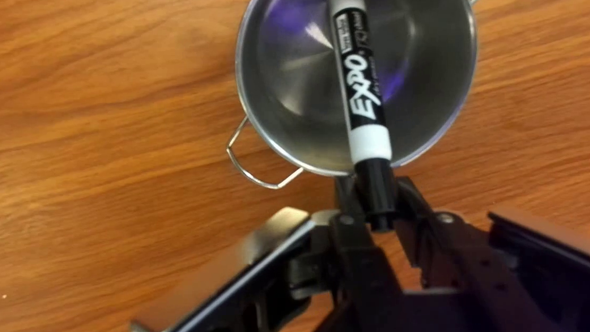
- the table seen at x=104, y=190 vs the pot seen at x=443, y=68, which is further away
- The table
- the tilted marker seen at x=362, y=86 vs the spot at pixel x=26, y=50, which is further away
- The spot at pixel x=26, y=50
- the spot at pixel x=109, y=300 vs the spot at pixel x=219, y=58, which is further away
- The spot at pixel x=109, y=300
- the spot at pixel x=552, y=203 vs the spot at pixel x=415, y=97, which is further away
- The spot at pixel x=552, y=203
